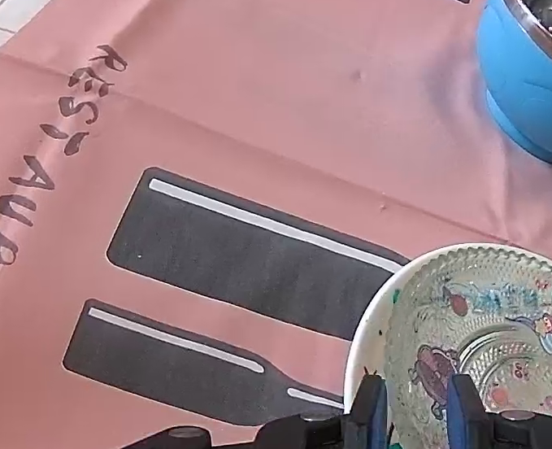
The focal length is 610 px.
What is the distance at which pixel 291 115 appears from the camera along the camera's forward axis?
0.258m

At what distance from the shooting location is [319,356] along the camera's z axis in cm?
19.6

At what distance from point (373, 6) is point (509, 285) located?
192 millimetres

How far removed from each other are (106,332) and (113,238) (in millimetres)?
34

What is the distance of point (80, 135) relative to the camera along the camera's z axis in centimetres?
22.2

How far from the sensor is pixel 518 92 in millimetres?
257

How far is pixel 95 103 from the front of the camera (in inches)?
9.12

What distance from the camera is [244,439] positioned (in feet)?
0.569

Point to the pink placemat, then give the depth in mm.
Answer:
[178,70], 255 mm

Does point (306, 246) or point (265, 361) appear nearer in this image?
point (265, 361)

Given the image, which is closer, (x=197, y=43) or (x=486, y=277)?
(x=486, y=277)

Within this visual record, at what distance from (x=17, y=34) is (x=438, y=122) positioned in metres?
0.202

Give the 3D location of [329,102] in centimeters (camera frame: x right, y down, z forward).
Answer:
(2.3, -5.5, 27.1)

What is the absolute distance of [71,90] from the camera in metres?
0.233

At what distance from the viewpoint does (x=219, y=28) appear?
10.96 inches

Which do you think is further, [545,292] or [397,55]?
[397,55]

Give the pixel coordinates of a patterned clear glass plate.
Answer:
(544, 346)

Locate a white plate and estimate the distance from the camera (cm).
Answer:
[369,330], 18.6 cm

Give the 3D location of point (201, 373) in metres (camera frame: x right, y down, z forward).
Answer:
(-0.024, 0.045, 0.182)
